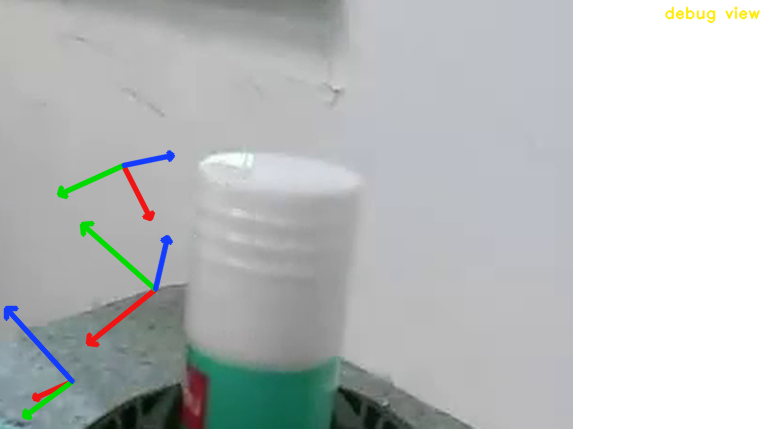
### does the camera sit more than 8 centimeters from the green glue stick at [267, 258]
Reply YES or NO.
YES.

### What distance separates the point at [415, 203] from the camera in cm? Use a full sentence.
The range from the camera to the point at [415, 203] is 52.5 centimeters.

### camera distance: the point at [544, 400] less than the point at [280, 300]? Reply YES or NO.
NO.

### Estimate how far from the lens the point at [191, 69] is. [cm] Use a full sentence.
The depth of the point at [191, 69] is 67.6 centimeters.

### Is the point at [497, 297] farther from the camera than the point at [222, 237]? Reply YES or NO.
YES.

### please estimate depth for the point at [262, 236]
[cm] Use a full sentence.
The camera is separated from the point at [262, 236] by 10.4 centimeters.

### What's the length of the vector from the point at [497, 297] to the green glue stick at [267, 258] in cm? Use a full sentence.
A straight line from the point at [497, 297] to the green glue stick at [267, 258] would be 40.7 centimeters long.

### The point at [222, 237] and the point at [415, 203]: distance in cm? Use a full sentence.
The vector from the point at [222, 237] to the point at [415, 203] has a length of 42.8 centimeters.

